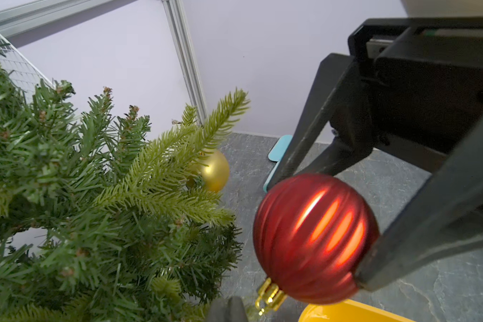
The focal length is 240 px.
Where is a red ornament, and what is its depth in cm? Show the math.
Position in the image: (316, 230)
Edge pixels: (290, 295), (335, 178)
Span in pixels = √((335 - 290)² + (295 - 178)²) = 125 px
True span ≈ 4.9 cm
Depth = focal length × true span / span in pixels = 240 × 4.9 / 125 = 9.4 cm
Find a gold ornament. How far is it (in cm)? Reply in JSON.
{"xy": [216, 180], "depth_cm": 28.7}
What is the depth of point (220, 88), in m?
0.745
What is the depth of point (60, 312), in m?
0.192
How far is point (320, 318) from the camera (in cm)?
31.1
